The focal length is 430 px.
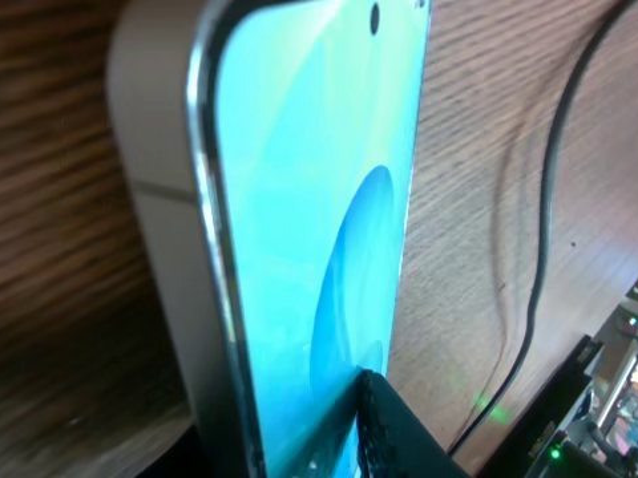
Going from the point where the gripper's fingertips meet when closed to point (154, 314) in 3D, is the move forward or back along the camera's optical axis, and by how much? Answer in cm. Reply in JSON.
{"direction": "back", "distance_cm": 2.1}

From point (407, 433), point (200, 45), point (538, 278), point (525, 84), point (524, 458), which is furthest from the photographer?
point (524, 458)

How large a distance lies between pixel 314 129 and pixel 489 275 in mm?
149

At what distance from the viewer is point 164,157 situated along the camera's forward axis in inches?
1.87

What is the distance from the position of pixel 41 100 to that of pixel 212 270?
0.094 ft

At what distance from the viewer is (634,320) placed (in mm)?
1752

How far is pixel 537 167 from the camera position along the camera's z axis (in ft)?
0.557

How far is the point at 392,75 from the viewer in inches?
2.83

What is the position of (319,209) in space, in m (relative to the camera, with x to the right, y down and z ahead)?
(0.000, -0.004, 0.064)

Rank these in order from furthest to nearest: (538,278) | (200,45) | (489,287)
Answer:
(538,278) > (489,287) > (200,45)

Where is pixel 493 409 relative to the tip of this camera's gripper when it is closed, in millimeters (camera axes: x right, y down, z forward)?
(128, 89, 215)

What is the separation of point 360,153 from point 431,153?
0.050m

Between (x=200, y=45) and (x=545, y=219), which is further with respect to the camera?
(x=545, y=219)

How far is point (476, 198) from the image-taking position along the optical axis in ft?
0.472

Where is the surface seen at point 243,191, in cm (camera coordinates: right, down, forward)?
(-0.9, -0.6, 5.0)

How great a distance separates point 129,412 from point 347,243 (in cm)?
5.1

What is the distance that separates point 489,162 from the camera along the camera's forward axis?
5.51 inches

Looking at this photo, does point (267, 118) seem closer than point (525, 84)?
Yes

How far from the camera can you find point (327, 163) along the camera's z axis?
6.3cm

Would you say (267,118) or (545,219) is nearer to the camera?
(267,118)

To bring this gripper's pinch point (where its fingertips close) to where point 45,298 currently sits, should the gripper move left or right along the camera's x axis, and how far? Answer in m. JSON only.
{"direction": "left", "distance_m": 0.037}

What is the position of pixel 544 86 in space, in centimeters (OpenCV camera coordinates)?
(7.5, -5.1, 14.4)

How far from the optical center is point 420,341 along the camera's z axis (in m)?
0.163

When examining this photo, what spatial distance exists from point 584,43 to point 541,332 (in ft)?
0.715

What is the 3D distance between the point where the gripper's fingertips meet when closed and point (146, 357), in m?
0.037

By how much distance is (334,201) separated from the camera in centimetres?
6.7

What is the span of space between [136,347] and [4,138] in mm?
39
